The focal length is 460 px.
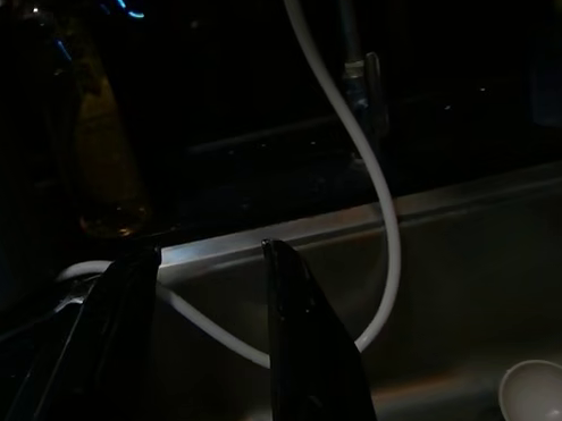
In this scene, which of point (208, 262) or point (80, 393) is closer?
point (80, 393)

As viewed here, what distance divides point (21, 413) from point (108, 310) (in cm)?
2.1

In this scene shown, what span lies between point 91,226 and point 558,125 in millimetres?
467

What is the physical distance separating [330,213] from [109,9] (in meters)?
0.276

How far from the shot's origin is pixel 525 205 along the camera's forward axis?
1.387 feet

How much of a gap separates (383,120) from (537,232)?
0.174 metres

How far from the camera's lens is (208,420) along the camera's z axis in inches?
16.80

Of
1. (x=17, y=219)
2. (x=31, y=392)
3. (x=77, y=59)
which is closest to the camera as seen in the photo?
(x=31, y=392)

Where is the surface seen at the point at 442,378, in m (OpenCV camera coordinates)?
(0.155, 0.162, 0.464)

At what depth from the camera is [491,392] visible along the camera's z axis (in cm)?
45.4

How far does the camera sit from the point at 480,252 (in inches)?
17.01

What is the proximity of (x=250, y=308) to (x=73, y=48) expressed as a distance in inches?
11.23

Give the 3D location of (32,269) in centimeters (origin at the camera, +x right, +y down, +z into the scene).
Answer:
(-19.3, 4.6, 35.0)

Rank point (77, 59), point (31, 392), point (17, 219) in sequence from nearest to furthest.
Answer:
1. point (31, 392)
2. point (17, 219)
3. point (77, 59)

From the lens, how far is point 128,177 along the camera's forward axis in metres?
0.437

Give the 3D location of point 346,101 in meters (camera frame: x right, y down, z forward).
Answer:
(0.057, -0.096, 0.404)

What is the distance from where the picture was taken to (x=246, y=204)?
0.459 metres

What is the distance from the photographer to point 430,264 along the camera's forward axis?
1.418 ft

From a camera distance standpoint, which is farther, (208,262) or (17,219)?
(208,262)

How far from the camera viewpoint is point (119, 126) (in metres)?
0.421

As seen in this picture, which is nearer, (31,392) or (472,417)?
(31,392)

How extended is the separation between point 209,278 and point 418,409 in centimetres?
23.5

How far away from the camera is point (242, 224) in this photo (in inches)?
17.24
